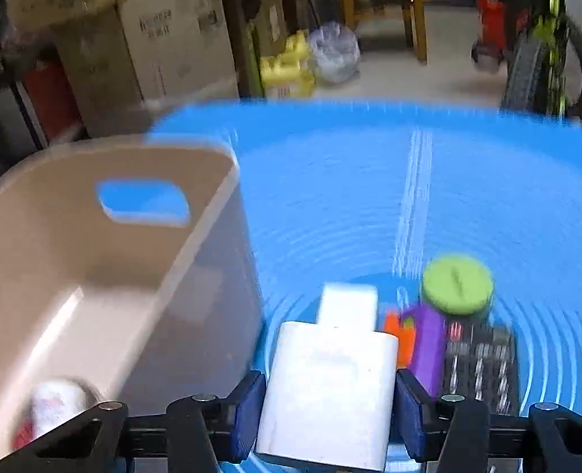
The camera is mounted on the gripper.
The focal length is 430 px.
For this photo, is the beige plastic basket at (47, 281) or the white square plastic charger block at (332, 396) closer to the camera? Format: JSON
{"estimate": "white square plastic charger block"}

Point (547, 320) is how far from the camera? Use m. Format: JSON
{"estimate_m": 0.244}

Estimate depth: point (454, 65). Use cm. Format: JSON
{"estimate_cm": 181.4}

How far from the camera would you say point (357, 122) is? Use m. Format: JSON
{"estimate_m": 0.476}

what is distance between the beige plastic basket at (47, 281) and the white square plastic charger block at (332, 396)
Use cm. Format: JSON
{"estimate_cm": 28.4}

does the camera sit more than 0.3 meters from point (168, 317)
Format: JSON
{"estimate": false}

